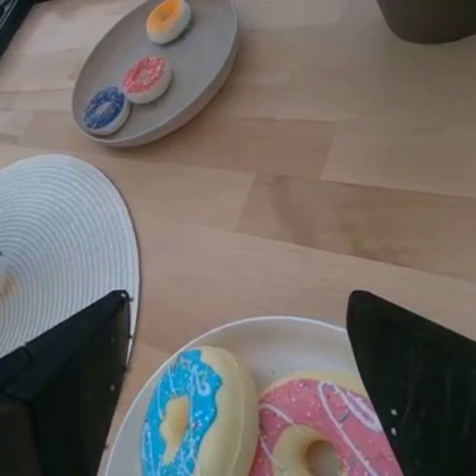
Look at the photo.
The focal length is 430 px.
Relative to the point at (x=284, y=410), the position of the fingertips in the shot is higher.
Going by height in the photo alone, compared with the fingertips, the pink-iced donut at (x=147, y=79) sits higher.
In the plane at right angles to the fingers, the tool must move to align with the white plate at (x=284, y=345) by 3cm right and 8cm down.
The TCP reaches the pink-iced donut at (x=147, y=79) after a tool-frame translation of 7cm left, 5cm up and 32cm forward.
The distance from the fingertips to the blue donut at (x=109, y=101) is 35cm.
